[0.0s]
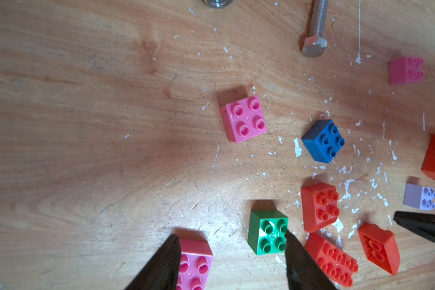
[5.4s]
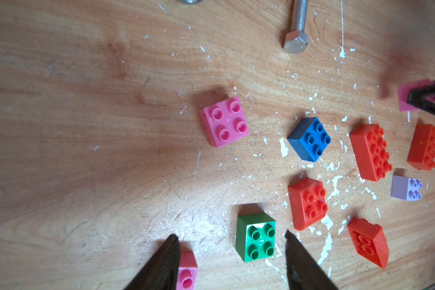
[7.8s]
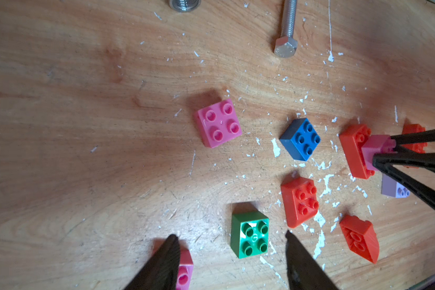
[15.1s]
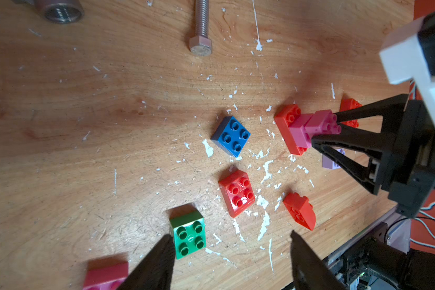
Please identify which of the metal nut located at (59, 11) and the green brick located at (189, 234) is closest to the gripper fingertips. Out of the metal nut located at (59, 11) and the green brick located at (189, 234), the TCP is closer to the green brick.
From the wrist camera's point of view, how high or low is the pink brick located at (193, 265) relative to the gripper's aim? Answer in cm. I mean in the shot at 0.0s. In the end effector frame, the vertical misalignment between the approach axis and the pink brick located at (193, 265) is 5.5 cm down.
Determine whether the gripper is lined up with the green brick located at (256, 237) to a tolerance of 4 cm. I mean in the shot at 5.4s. no
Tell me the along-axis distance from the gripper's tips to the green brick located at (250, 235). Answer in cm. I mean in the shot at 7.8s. The approach-axis offset between the TCP and the green brick located at (250, 235) is 4.4 cm.
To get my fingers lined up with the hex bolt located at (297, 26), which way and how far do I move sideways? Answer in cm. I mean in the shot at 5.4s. To be in line with the hex bolt located at (297, 26), the fingertips should slide 6.8 cm to the right.
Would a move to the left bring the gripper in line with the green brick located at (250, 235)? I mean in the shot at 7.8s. no
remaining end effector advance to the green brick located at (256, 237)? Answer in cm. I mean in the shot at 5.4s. Counting only the direction the gripper points, the green brick located at (256, 237) is ahead of the jaw tips by 4.1 cm.
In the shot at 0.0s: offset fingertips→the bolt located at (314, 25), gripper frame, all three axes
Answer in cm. I can touch the bolt located at (314, 25) with my fingertips by moving 8.8 cm to the right, 10.7 cm up and 15.1 cm forward.
